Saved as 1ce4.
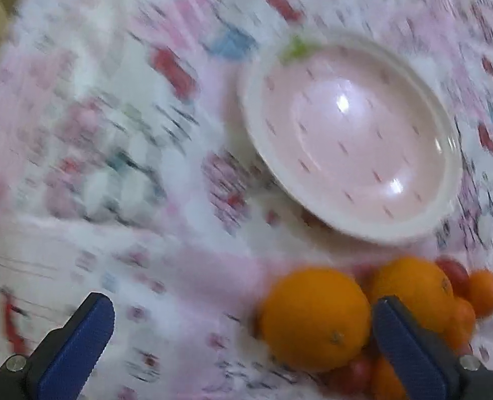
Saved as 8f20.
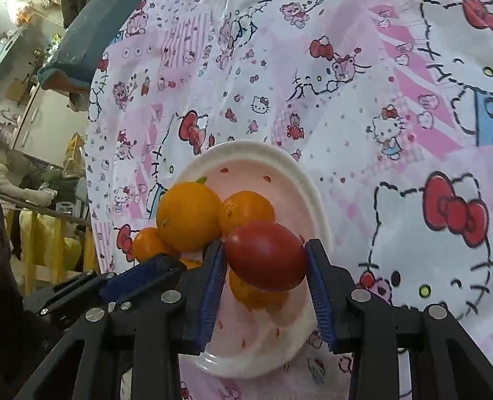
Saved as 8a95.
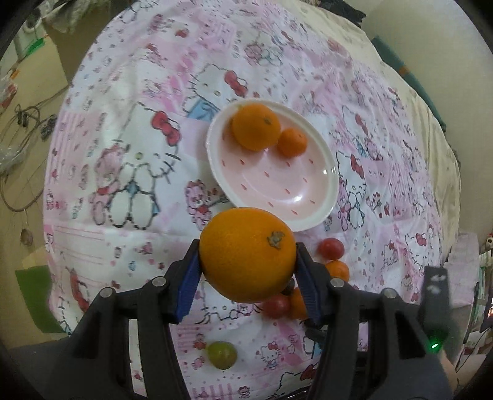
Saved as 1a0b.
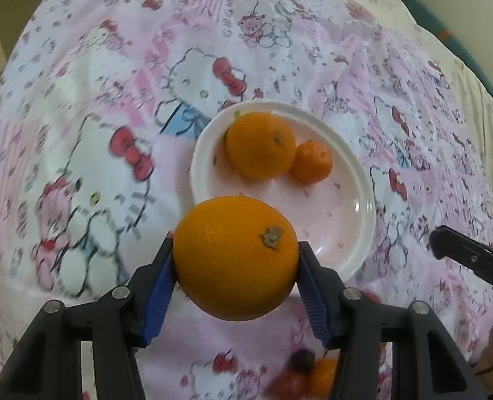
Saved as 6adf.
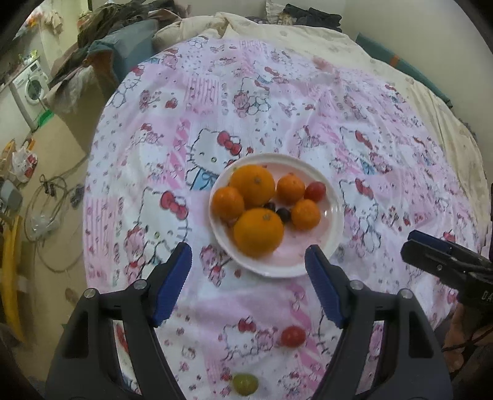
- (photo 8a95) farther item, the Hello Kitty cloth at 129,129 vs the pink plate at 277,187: the pink plate
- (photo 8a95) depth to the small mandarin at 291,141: 9.8 in
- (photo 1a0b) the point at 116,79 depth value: 7.4 in
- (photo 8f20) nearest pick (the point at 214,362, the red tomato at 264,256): the red tomato at 264,256
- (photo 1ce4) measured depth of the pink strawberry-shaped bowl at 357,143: 9.4 in
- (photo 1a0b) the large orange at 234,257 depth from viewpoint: 3.6 in
